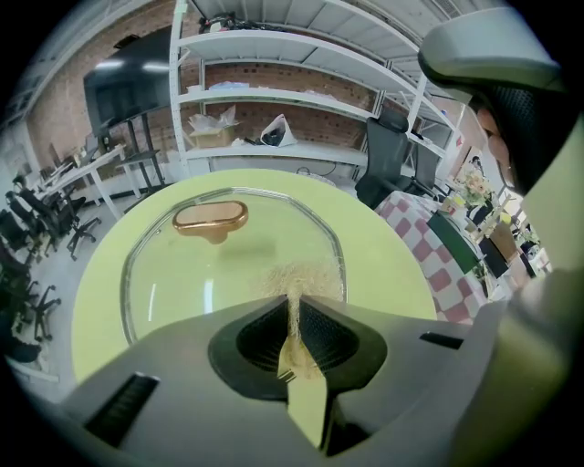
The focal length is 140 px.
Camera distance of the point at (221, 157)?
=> 145.9 cm
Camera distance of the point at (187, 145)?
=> 90.7 cm
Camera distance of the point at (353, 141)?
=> 163.3 cm
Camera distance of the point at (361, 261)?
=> 18.9 cm
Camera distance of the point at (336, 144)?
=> 156.5 cm
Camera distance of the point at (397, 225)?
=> 57.4 cm
